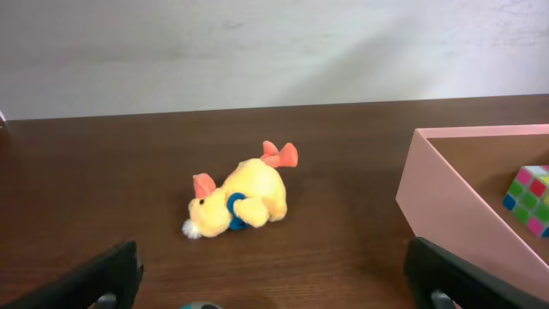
- Is the yellow plush duck located at (238, 205) at a distance of less than 11 centimeters from the tips of the gripper fingers?
(A) Yes
(B) No
- B
- Relative to where the hand is now, is the colour cube located at (527, 196) left or right?
(A) right
(B) left
- A
- How far must the jaws travel forward to reach the level of the colour cube located at (527, 196)?
(A) 9 centimeters
(B) 19 centimeters
(C) 4 centimeters
(D) 41 centimeters
- B
